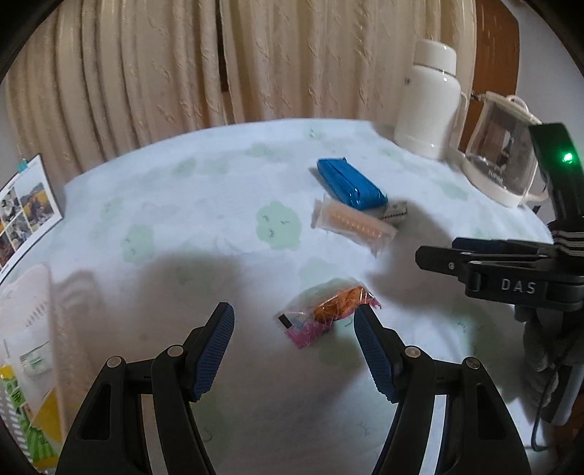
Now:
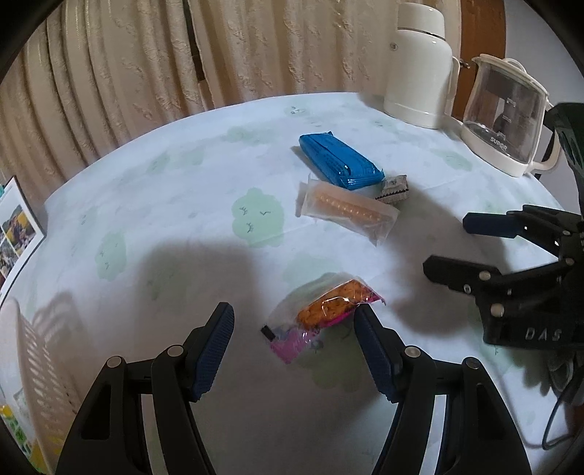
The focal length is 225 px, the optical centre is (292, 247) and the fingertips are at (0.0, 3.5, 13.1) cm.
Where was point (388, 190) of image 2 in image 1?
[390, 212]
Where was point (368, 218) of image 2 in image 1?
[371, 234]
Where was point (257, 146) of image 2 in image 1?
[278, 164]
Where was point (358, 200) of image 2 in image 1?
[364, 218]
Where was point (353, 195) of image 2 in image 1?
[360, 214]
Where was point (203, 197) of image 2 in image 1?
[229, 202]
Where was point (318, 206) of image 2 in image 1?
[330, 221]
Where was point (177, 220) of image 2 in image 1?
[205, 220]
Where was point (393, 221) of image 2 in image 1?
[391, 238]
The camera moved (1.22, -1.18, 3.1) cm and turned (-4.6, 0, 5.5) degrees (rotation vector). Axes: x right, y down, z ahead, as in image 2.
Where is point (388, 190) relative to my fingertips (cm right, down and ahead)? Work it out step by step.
In image 1: (390, 212)
Lens distortion: small
With the camera's turn undone = (390, 212) rotated by (4.6, 0, -5.5) degrees = (387, 184)
Shift in y = 184 - 190 = -6 px, too small to triangulate
Depth by eye: about 17.7 cm
Right of the camera: about 8.3 cm
Down from the camera: about -4.9 cm
From the fingertips = (right, down, depth) - fingertips = (8.3, -4.9, 17.7) - (0.0, 3.5, 13.1) = (8.3, -8.4, 4.6) cm
Between the fingers? no
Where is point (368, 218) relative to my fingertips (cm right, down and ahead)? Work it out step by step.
In image 1: (371, 234)
Lens distortion: small
With the camera's turn undone = (371, 234) rotated by (4.6, 0, -5.5) degrees = (369, 208)
Shift in y = 208 - 218 = -10 px
Pixels from centre = 208 - 247 = -39 px
Depth = (focal length * move down - pixels from centre * move ahead) / shift = (225 * (-1.18) - (-39) * 3.1) / (-10) = (-265.5 - (-120.9)) / (-10) = -144.6 / (-10) = 14.5 cm
Right of the camera: about 5.2 cm
Down from the camera: about -2.0 cm
From the fingertips = (right, down, depth) - fingertips = (5.2, -2.0, 14.5) - (0.0, 3.5, 13.1) = (5.2, -5.5, 1.4) cm
Between the fingers? no
